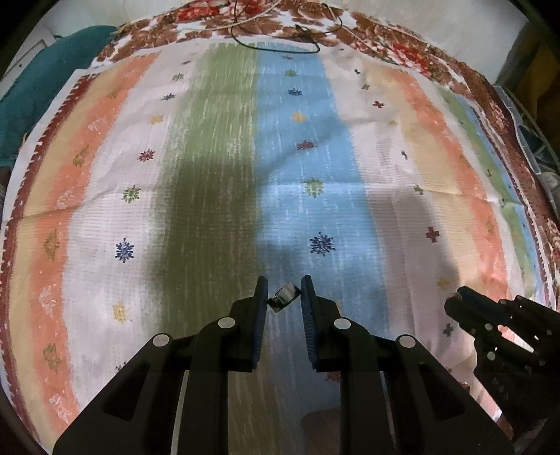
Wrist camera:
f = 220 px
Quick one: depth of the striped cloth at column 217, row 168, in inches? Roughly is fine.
It's roughly 8 in from the lens.
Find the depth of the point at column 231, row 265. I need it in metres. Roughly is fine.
I'd say 0.18 m.
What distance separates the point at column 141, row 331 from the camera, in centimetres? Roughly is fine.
The camera is 14 cm from the point at column 141, row 331.
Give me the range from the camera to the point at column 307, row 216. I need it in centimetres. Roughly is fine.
About 20 cm.
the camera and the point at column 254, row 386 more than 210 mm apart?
no
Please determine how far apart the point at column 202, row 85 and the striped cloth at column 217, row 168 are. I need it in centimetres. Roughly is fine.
Best guess: 17 cm.
